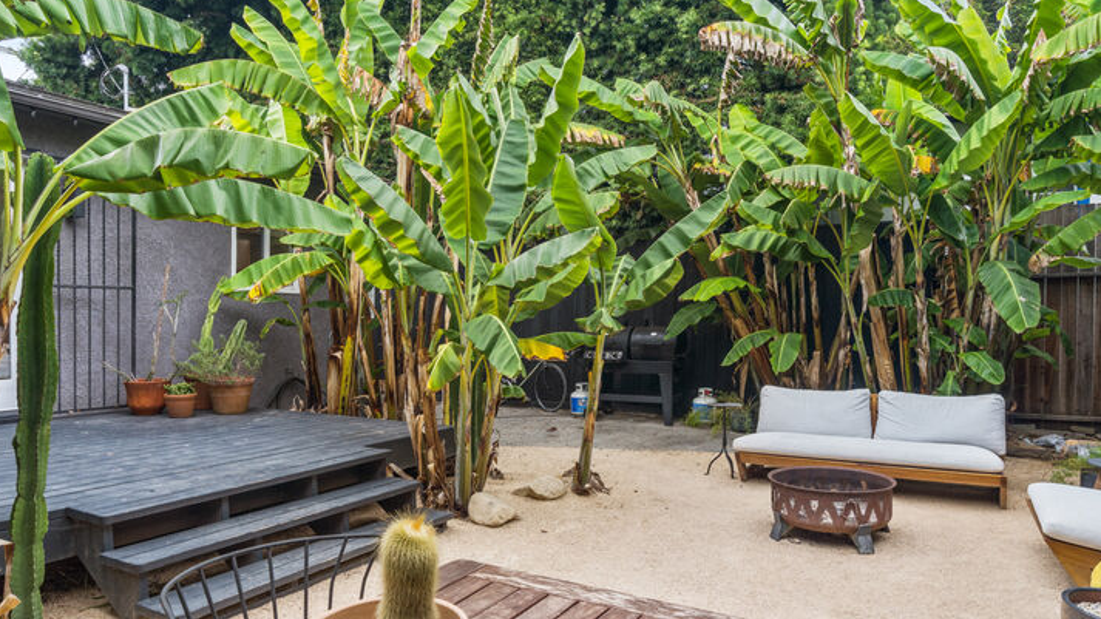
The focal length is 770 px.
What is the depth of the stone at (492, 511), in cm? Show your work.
Edge pixels: (468, 504), (516, 518)
True size ~ 33.3 cm
Size in the image = sqrt((516 - 468)**2 + (518 - 504)**2) = 50 px
Depth = focal length * true size / size in the image = 770 * 33.3 / 50 = 512.8 cm
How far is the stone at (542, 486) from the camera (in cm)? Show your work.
Edge pixels: (515, 489), (569, 489)
True size ~ 40.4 cm
Size in the image = 569 - 515 = 54 px
Depth = focal length * true size / size in the image = 770 * 40.4 / 54 = 576.1 cm
